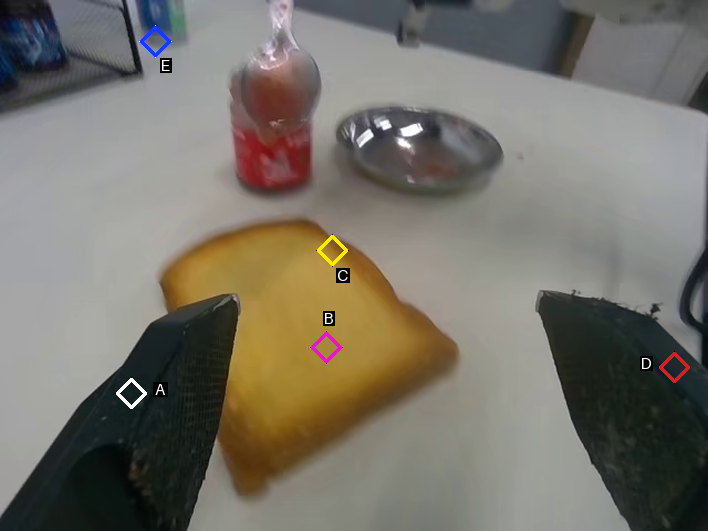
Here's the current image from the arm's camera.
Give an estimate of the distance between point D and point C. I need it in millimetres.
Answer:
Around 203 mm, point to point.
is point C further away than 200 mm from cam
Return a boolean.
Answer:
True
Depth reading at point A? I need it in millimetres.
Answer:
Estimated at 62 mm.
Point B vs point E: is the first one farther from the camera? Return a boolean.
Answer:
False
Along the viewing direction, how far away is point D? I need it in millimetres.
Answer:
About 63 mm.
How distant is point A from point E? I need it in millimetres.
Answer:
637 mm or so.
